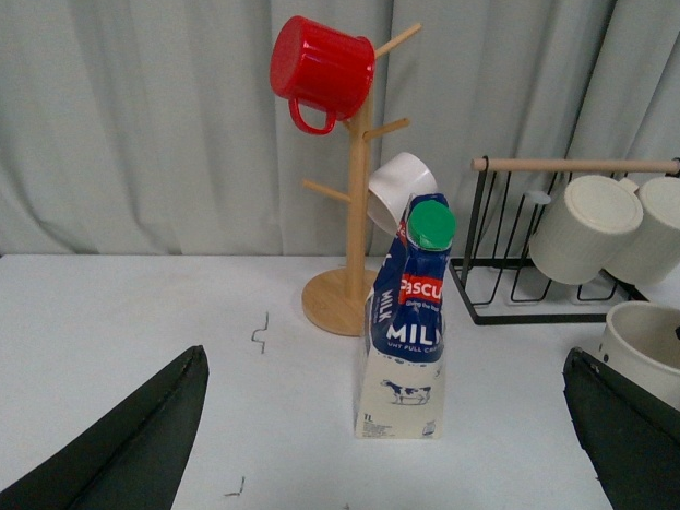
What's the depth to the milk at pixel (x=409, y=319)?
Approx. 306 mm
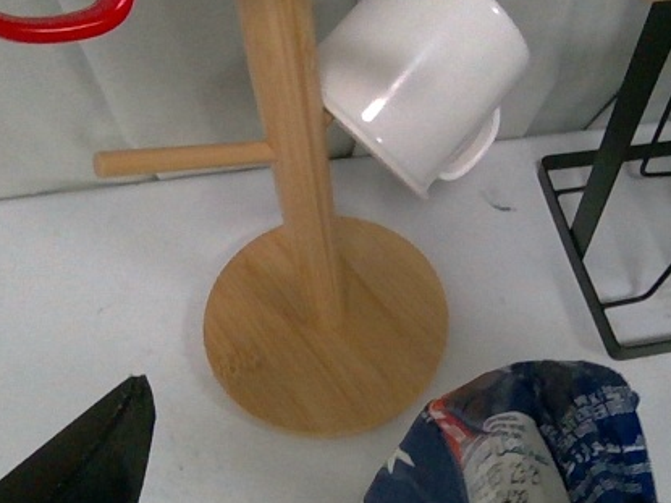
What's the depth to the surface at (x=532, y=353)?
Approx. 331 mm
